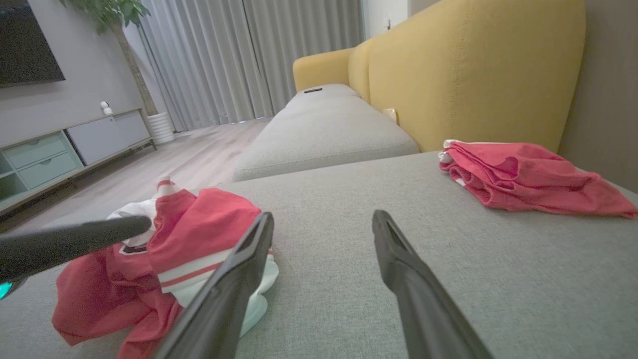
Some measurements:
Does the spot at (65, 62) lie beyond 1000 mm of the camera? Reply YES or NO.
YES
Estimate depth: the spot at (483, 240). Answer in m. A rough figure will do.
Around 0.24 m
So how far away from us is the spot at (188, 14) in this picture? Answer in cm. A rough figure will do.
Around 322 cm
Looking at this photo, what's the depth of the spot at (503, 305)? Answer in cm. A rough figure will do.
Around 18 cm
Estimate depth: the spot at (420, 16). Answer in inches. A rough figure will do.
Around 28 in
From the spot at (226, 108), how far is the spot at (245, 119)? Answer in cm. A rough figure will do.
Around 33 cm
